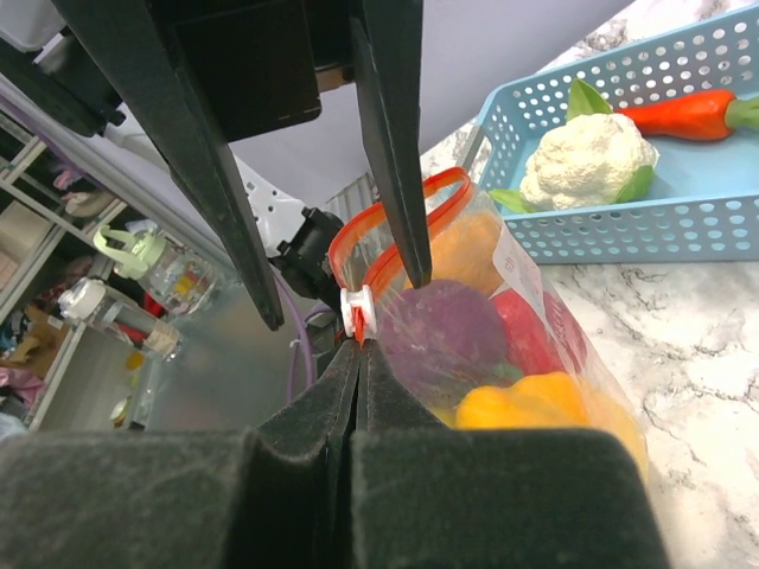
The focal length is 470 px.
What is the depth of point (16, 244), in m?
2.14
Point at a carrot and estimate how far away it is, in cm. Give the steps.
Position in the image: (707, 115)
Edges: (687, 95), (687, 139)
Size in the image = 139 − 95 = 44 px
True size ≈ 3.9 cm
Depth = focal length × true size ÷ size in the image = 470 × 3.9 ÷ 44 = 41.7 cm
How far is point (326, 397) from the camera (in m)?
0.10
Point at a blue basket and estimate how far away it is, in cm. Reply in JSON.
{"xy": [700, 212], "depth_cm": 31.7}
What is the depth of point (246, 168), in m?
0.47
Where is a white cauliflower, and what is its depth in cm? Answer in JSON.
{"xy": [586, 159], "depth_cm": 40.0}
